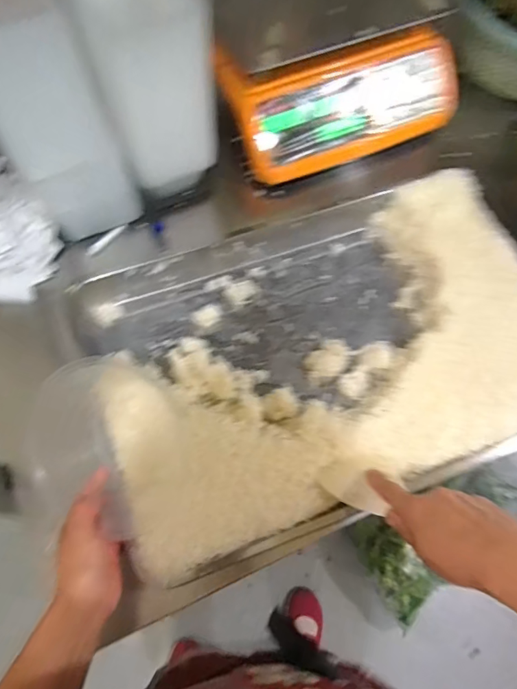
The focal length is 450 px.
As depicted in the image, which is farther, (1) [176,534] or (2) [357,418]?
(2) [357,418]

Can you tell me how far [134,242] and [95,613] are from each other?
0.512 meters

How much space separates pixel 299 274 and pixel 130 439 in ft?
1.098

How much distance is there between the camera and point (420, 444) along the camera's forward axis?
511 millimetres

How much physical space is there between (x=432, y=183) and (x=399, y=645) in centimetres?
119.3

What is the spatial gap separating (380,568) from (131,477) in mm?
850

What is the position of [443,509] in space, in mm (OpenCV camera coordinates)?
(155, 139, 368)

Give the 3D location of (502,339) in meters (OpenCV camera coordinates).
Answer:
(0.303, -0.004, 0.568)

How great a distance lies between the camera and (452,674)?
1.138 meters

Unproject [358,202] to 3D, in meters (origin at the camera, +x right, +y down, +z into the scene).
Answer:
(0.146, -0.205, 0.688)

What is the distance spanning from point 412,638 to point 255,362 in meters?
1.087

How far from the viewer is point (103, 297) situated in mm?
597

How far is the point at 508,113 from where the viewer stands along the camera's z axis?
82.5 centimetres

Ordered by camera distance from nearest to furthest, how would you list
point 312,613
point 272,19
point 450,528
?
point 450,528 < point 272,19 < point 312,613

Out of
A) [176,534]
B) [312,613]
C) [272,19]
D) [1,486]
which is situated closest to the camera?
[176,534]

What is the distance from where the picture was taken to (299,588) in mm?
1177

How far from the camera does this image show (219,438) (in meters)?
0.493

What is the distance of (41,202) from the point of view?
2.043 ft

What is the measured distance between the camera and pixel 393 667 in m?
1.167

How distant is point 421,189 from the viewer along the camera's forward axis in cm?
67.3

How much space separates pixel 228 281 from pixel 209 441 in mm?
248

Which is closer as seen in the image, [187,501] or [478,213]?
[187,501]
